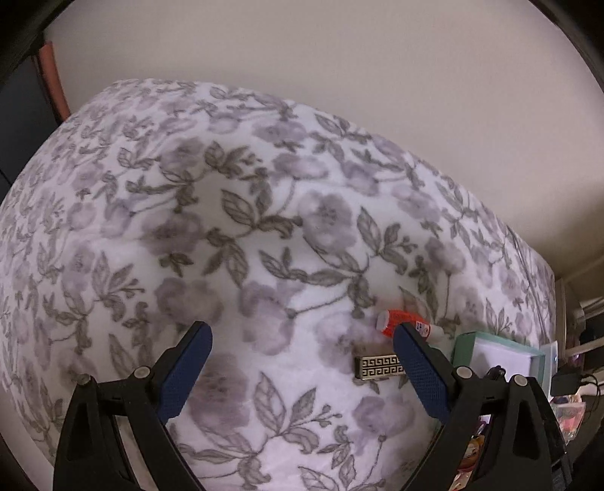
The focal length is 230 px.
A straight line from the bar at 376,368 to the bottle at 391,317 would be 4.6cm long.
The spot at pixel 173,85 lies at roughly 32.3cm from the camera.
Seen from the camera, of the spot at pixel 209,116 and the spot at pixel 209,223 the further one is the spot at pixel 209,116.
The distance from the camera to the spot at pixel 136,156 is 23.8cm.
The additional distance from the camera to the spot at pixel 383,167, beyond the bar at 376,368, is 11.0cm.
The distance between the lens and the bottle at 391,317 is 18.8cm.
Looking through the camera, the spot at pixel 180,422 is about 14.2cm away.
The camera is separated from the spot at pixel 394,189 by 27.1cm.
